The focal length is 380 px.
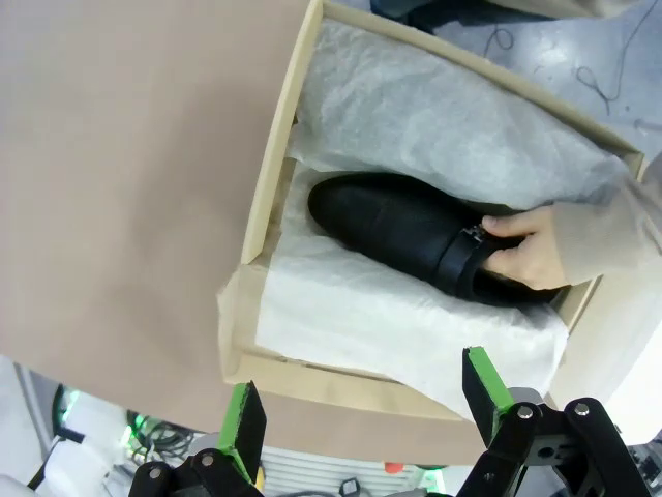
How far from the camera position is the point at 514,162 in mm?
280

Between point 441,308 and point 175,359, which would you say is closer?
point 441,308

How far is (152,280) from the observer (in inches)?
16.60

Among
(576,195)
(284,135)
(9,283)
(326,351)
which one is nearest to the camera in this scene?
(284,135)

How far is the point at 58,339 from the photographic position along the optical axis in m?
0.45

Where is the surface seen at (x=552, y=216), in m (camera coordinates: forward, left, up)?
(0.280, -0.184, 0.033)

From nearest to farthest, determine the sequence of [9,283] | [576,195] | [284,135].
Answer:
1. [284,135]
2. [576,195]
3. [9,283]

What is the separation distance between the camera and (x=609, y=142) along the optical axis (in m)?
0.28

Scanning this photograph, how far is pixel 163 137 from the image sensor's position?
35.8 cm

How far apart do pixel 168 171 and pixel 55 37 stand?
0.764ft

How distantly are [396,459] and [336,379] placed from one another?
0.23 m

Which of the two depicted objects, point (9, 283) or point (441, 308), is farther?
point (9, 283)

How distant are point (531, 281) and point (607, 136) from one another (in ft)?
0.51

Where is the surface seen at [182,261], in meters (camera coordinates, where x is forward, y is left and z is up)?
(0.414, 0.176, -0.007)

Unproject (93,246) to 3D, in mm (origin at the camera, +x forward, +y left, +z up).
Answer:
(401, 298, 11)

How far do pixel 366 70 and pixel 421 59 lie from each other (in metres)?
0.05

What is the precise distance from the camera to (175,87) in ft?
1.11

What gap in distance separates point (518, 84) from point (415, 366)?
10.82 inches

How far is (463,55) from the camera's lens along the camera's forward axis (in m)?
0.24

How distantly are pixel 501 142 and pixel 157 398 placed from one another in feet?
1.81

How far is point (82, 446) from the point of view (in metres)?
0.51

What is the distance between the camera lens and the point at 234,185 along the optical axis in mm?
384
